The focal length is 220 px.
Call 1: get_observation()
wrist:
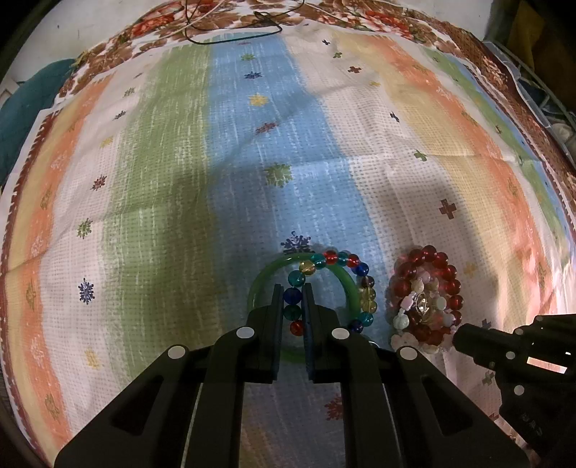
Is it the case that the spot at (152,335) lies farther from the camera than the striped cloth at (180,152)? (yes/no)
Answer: No.
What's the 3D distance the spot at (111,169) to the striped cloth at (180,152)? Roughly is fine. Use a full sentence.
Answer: From the spot at (111,169) to the striped cloth at (180,152) it is 9 centimetres.
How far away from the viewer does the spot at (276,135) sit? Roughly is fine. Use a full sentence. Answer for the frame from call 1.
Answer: The photo places the spot at (276,135) at a depth of 18 centimetres.
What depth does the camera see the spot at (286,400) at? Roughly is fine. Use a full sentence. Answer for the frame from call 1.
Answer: The depth at the spot at (286,400) is 11 centimetres.
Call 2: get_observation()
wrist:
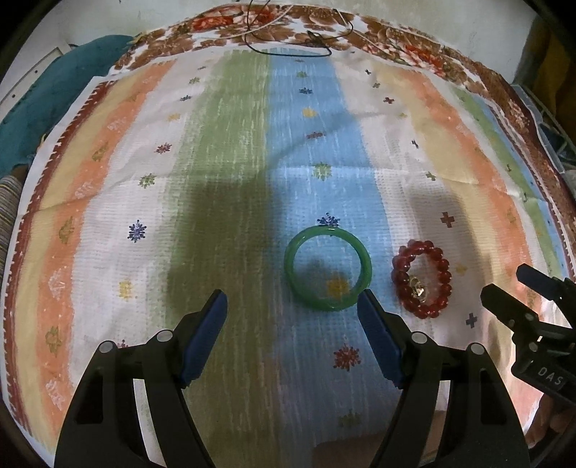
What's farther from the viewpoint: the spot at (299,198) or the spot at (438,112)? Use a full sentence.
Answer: Between the spot at (299,198) and the spot at (438,112), the one lying at greater depth is the spot at (438,112).
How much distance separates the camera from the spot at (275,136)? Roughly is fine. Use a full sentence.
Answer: From the viewpoint of this photo, the spot at (275,136) is 24 centimetres away.
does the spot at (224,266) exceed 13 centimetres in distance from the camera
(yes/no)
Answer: Yes.
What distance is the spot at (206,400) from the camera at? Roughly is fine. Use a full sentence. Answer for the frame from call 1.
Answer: From the lens, the spot at (206,400) is about 5 centimetres away.
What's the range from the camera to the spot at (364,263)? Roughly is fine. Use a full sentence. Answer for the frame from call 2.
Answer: Looking through the camera, the spot at (364,263) is about 19 centimetres away.
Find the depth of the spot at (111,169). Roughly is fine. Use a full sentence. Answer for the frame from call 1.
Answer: The distance between the camera and the spot at (111,169) comes out to 17 centimetres.
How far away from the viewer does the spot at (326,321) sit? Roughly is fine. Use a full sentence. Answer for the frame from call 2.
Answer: From where the picture was taken, the spot at (326,321) is about 16 centimetres away.
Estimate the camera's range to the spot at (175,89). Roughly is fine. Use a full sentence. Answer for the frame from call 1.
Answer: The camera sees the spot at (175,89) at a depth of 21 centimetres.
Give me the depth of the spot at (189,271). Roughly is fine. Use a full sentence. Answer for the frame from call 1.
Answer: From the lens, the spot at (189,271) is about 14 centimetres away.
